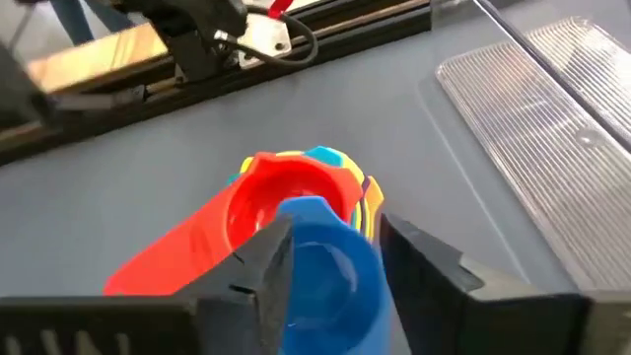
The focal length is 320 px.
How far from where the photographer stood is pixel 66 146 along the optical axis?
0.31 metres

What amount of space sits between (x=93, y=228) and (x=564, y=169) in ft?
1.12

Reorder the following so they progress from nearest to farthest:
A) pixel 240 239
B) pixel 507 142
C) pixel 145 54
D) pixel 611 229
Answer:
pixel 240 239 < pixel 611 229 < pixel 507 142 < pixel 145 54

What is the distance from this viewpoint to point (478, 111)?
0.751ft

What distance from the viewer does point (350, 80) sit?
0.895ft

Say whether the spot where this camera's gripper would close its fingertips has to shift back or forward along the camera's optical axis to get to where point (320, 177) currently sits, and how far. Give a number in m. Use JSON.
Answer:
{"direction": "forward", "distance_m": 0.043}

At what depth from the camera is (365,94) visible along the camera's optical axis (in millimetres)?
262

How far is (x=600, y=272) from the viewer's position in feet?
0.54

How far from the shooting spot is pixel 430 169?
21.8cm

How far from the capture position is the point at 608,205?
0.592 ft

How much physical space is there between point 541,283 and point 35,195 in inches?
15.42

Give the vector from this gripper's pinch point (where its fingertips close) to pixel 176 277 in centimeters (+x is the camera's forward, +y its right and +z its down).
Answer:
(2.8, -7.0, 2.4)

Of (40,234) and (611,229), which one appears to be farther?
(40,234)

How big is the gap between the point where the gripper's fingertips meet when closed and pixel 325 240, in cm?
1.1

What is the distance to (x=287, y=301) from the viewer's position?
0.299ft

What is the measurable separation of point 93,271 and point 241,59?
20.5 cm

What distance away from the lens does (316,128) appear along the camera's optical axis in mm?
255

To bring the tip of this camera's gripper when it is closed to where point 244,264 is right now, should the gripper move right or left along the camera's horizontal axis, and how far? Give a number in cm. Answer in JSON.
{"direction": "left", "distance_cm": 2.6}

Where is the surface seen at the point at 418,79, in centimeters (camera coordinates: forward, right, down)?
(25.8, 8.4, -8.0)

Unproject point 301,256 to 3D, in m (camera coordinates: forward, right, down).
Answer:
(0.117, -0.005, 0.029)

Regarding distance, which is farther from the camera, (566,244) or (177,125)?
(177,125)

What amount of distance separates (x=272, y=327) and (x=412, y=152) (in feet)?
0.60

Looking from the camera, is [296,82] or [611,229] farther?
[296,82]

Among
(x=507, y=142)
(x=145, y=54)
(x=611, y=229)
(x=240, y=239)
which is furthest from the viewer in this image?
(x=145, y=54)

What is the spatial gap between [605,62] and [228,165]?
0.28 m

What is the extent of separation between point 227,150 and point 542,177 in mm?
224

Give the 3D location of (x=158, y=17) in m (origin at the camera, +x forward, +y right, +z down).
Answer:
(0.238, -0.117, -0.121)
